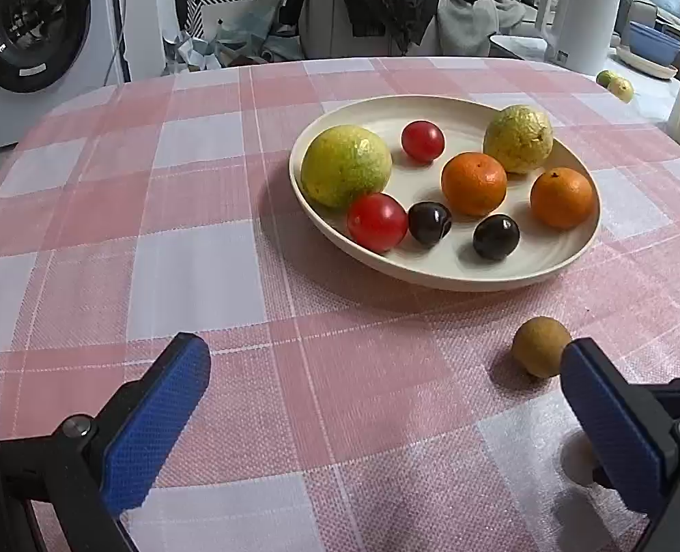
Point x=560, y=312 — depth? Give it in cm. 20.0 cm.
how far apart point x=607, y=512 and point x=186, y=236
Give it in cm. 25.7 cm.
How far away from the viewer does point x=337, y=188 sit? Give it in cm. 22.0 cm.
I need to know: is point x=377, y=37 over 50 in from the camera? Nope.
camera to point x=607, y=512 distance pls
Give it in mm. 128 mm.
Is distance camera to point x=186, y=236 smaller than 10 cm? Nope.
